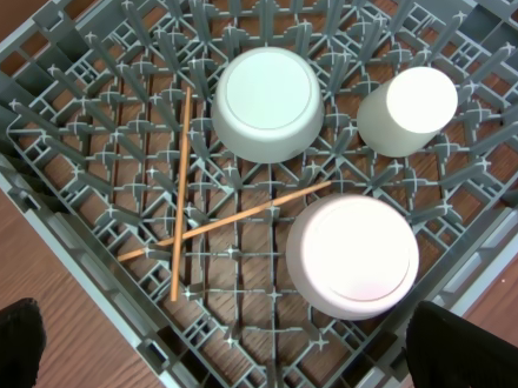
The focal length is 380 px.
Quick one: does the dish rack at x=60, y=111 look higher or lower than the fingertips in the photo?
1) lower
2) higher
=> 2)
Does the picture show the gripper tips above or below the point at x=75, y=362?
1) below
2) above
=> 2)
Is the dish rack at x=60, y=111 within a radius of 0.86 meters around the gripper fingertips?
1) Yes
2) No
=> 1)
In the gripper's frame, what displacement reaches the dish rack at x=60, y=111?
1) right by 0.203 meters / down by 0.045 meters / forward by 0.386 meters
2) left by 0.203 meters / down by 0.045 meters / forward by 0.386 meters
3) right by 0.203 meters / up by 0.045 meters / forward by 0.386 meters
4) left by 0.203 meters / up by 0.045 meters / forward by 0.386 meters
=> 2)
